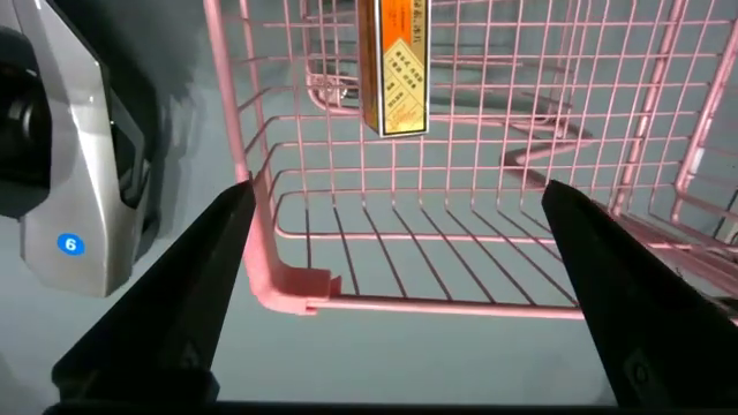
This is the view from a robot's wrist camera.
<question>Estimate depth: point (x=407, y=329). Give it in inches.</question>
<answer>44.8 in</answer>
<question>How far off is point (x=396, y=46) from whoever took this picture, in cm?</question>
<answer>23.0 cm</answer>
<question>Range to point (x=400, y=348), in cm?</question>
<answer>118.1 cm</answer>
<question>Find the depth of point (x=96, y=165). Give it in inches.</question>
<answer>26.5 in</answer>
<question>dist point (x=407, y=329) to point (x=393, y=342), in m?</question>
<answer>0.070 m</answer>
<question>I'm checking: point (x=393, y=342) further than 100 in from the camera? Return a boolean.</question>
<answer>false</answer>
